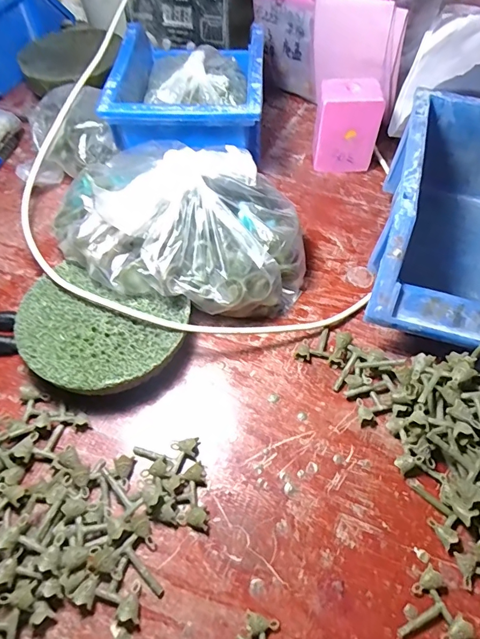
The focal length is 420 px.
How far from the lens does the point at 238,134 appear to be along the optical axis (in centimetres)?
33.0

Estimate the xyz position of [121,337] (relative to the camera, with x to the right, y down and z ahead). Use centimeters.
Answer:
(-7.4, 1.1, 26.7)

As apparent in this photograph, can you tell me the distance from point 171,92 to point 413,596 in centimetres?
37.8

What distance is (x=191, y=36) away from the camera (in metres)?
0.437

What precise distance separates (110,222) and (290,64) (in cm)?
27.1

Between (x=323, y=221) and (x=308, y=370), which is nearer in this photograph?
(x=308, y=370)

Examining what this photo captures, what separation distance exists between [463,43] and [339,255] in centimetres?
18.4

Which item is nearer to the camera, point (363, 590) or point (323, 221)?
point (363, 590)

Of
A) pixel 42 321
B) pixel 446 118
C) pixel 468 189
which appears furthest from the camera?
pixel 468 189

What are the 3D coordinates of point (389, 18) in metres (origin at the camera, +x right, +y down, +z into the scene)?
(0.115, -0.233, 0.327)

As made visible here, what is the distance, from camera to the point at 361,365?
0.270 meters

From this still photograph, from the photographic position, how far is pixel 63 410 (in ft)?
0.852

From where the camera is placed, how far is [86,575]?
0.213 meters

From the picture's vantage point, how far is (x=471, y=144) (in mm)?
323

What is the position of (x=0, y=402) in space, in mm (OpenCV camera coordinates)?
(-153, 53, 270)

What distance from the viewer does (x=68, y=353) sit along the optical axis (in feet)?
0.848

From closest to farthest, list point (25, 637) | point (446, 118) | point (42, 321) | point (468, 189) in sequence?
point (25, 637) → point (42, 321) → point (446, 118) → point (468, 189)

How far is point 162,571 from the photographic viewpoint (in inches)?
8.61

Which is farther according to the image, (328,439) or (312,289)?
(312,289)

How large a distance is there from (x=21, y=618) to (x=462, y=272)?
342 millimetres

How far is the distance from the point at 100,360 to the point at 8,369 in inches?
2.95

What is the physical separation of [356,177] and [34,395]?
1.028ft

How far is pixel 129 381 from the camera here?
0.250 m
